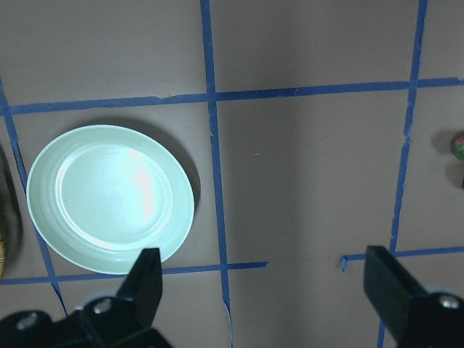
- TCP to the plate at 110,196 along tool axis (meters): 0.26
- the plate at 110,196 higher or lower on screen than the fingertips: higher
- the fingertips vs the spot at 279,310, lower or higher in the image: higher
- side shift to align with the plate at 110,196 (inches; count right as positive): -7
